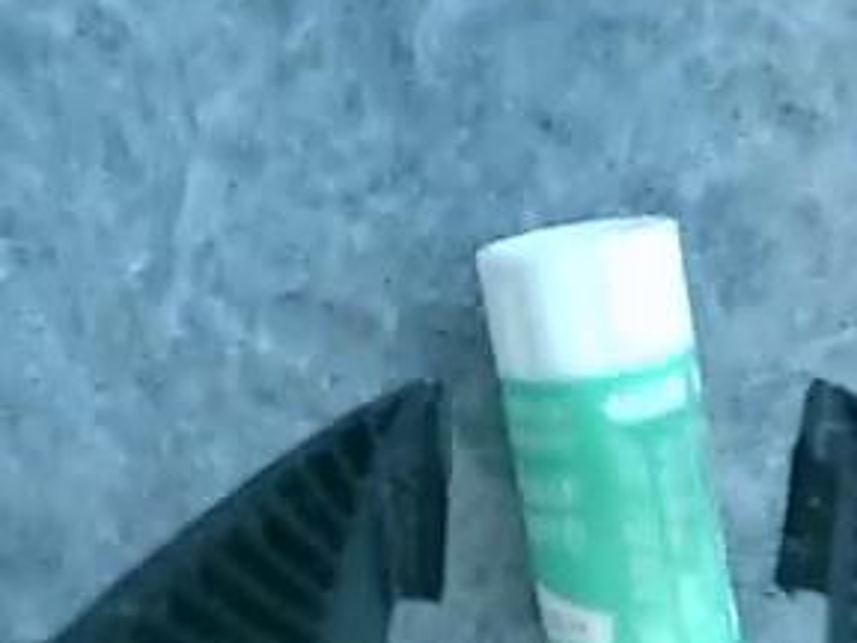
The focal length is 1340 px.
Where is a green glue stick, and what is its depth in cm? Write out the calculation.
Pixel: (617, 549)
Endpoints: (532, 573), (723, 542)
Apparent span = sqrt((723 - 532)^2 + (573 - 542)^2) = 193 px
Actual span ≈ 1.9 cm
Distance from the camera = focal length * actual span / apparent span = 1340 * 1.9 / 193 = 13.2 cm
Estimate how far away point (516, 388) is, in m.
0.130
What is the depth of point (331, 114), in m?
0.145
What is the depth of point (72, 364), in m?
0.143
